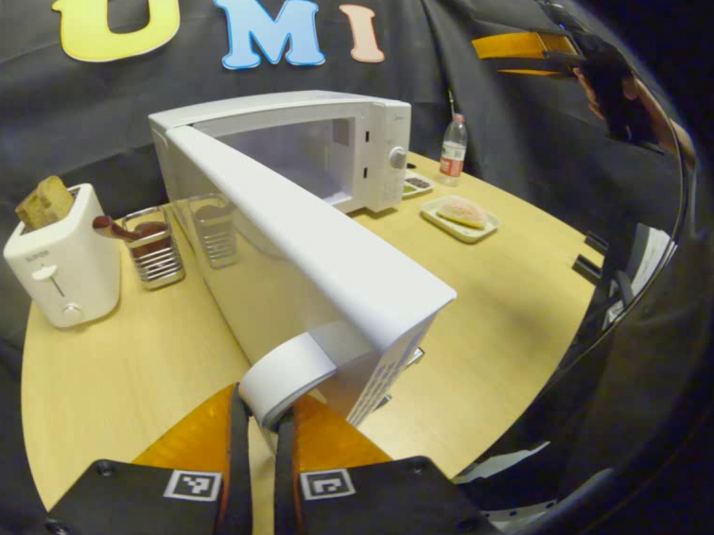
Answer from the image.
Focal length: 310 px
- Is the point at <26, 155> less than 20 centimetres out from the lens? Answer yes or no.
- No
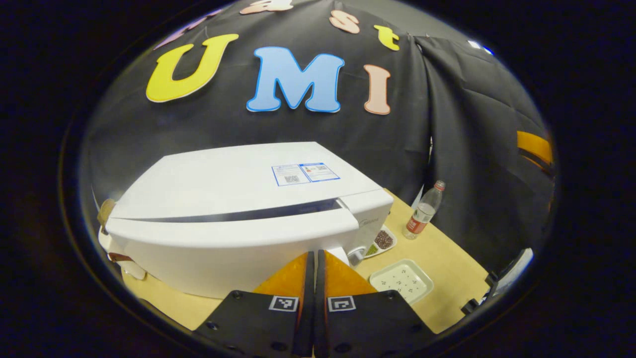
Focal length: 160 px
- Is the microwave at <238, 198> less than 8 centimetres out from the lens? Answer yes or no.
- No
